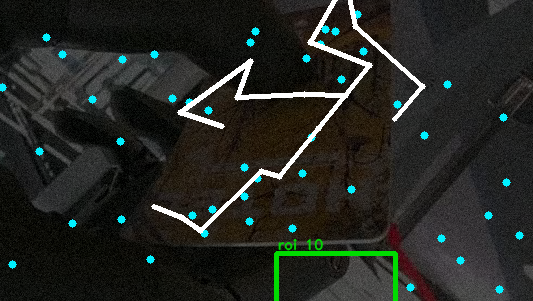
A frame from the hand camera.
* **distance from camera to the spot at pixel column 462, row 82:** 1.34 m.
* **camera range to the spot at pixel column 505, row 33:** 1.37 m.
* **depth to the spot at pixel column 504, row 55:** 1.38 m.
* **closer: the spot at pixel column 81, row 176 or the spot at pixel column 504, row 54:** The spot at pixel column 504, row 54.
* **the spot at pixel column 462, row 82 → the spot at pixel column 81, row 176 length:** 3.28 m.
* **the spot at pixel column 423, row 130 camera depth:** 1.33 m.
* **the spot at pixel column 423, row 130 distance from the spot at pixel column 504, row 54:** 0.36 m.
